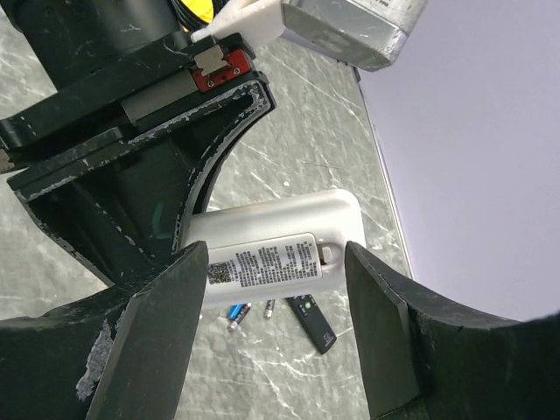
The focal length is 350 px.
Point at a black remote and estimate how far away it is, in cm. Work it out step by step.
Position in the image: (304, 306)
Edge pixels: (303, 327), (323, 315)
Apparent size = √((323 − 303)² + (327 − 315)²) = 23 px
Actual size ≈ 3.6 cm
Depth = focal length × actual size / apparent size = 350 × 3.6 / 23 = 54.8 cm
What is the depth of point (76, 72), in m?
0.12
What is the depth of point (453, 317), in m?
0.07
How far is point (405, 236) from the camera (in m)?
0.74
